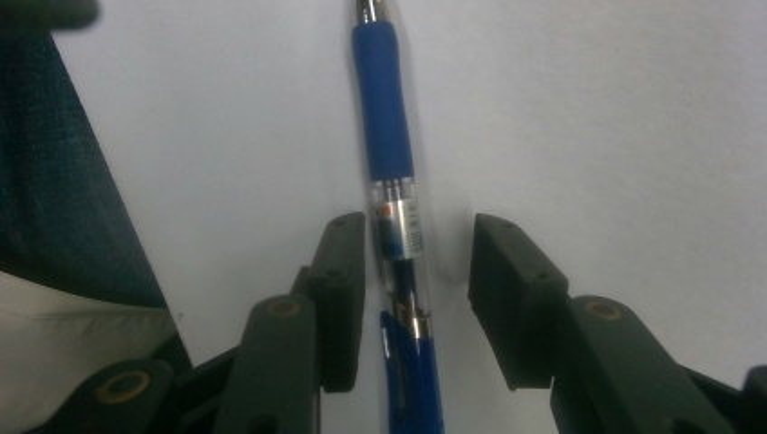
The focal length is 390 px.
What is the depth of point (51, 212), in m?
0.167
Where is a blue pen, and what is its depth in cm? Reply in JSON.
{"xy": [406, 320], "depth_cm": 10.7}
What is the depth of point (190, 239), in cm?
11.3
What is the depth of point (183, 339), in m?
0.119
